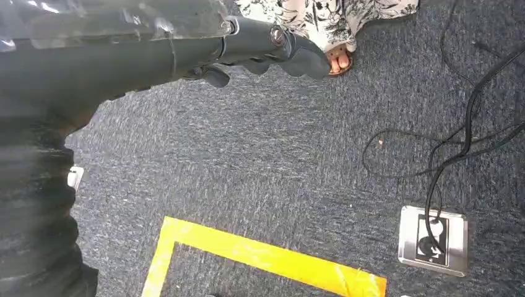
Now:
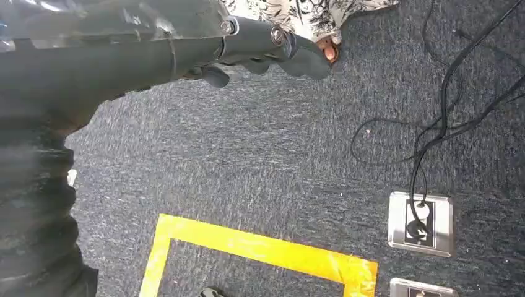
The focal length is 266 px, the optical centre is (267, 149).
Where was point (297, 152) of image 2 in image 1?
[307, 160]
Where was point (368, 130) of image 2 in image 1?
[381, 141]
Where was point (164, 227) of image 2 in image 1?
[169, 230]
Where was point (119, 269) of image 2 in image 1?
[121, 270]
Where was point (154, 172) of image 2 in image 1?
[161, 174]
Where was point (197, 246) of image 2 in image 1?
[201, 251]
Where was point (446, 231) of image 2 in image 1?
[460, 250]
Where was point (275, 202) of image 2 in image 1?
[283, 210]
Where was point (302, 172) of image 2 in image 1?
[311, 181]
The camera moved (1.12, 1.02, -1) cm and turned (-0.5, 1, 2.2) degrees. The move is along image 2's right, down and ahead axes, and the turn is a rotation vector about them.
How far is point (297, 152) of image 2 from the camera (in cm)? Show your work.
Match in image 1: (307, 160)
Lens distortion: small
Without the rotation = (307, 160) rotated by (0.5, -1, -2.2) degrees = (303, 156)
Disparity in x = 303 - 297 = 6 px, too small to triangulate
Depth by eye: about 65.4 cm
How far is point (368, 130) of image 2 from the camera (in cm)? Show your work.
Match in image 1: (381, 141)
Lens distortion: small
Without the rotation = (381, 141) rotated by (0.5, -1, -2.2) degrees = (375, 134)
Disparity in x = 375 - 368 = 7 px, too small to triangulate
Depth by eye: about 60.2 cm
